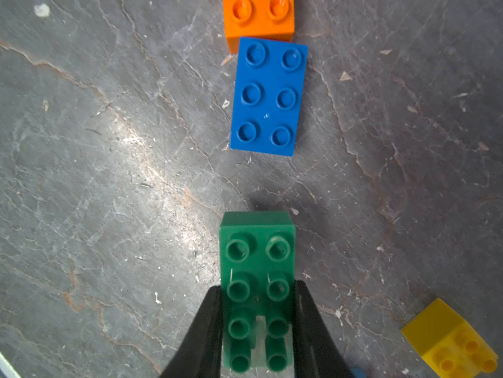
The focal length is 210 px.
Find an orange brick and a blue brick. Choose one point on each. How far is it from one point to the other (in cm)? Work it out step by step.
Orange brick: at (260, 19), depth ≈ 9.6 cm
Blue brick: at (270, 70), depth ≈ 9.9 cm
Gap across the image ≈ 2.1 cm
Depth gap = 9.9 - 9.6 = 0.3 cm
Distance = √(gap across the image² + depth gap²) = √(2.1² + 0.3²) = 2.1 cm
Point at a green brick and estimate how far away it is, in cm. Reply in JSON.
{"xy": [256, 234], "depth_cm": 8.6}
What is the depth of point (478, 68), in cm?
11.6
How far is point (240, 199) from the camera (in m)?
0.128
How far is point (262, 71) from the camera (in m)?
0.099
